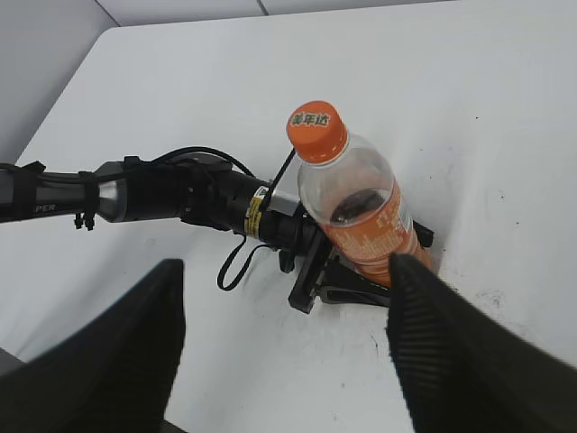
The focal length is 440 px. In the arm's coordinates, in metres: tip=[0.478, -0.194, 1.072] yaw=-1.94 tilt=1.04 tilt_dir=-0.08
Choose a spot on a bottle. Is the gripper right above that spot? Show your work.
Bottle: at (361, 217)
Going straight down, the gripper lands at: (447, 404)
Error right in the picture ≈ -0.003 m
Error up in the picture ≈ 0.078 m
Picture right, in the arm's axes = (cos(yaw), sin(yaw)) = (cos(-1.94), sin(-1.94)) = (-0.361, -0.933)
Picture up, in the arm's axes = (-sin(yaw), cos(yaw)) = (0.933, -0.361)
Move = error right × picture right + error up × picture up = -0.003 × (-0.361, -0.933) + 0.078 × (0.933, -0.361) = (0.074, -0.025) m
Target = tip + move = (0.478, -0.194) + (0.074, -0.025) = (0.552, -0.219) m
Length of the move = √(0.074² + (-0.025)²) = 0.078 m
Lined up (within 0.02 m)? 0.078 ≥ 0.02, so no
